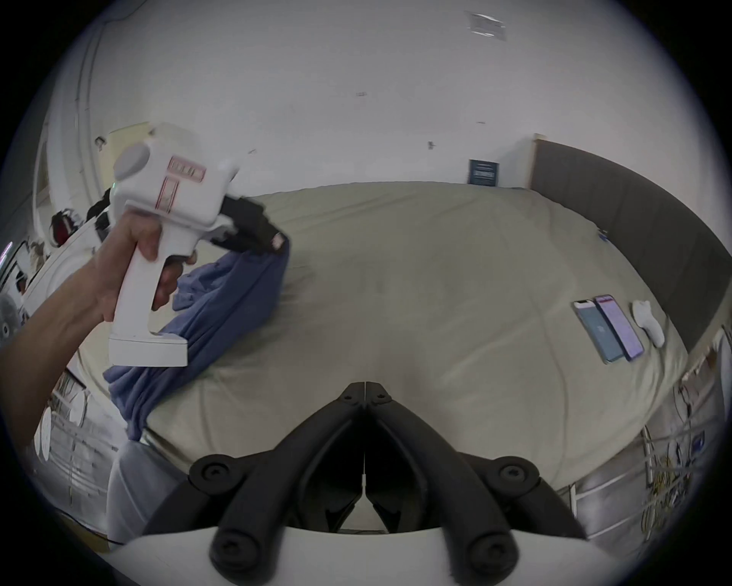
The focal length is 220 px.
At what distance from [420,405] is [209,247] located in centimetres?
70.9

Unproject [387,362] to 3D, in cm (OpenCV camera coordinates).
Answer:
(2.7, 8.7, 26.2)

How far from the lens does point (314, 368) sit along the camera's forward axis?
26.0 centimetres

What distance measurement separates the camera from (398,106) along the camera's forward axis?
796mm

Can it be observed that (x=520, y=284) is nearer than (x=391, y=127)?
Yes

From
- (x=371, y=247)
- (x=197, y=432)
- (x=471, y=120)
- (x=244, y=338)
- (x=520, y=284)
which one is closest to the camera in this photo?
(x=197, y=432)

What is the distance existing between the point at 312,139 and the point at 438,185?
0.691 meters

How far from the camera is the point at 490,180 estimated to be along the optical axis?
3.216ft

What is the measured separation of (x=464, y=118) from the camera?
0.789 meters

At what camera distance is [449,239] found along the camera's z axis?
468 mm

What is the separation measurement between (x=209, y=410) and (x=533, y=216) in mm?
946

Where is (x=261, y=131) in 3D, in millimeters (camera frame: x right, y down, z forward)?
(-583, -897, 887)

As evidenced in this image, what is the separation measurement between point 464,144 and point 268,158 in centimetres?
107.0

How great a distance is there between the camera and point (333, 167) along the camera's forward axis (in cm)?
103.0

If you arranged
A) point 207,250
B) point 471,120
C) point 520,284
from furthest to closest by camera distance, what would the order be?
1. point 471,120
2. point 207,250
3. point 520,284

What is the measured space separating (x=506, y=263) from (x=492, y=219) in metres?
0.237

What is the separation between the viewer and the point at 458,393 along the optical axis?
221 millimetres

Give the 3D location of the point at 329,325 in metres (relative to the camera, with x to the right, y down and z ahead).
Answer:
(-0.053, 0.047, 0.310)

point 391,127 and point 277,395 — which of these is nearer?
point 277,395

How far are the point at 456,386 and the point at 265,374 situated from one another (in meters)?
0.242

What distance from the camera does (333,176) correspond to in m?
1.062

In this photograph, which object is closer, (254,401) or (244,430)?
(244,430)

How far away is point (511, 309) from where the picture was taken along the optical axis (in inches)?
11.98
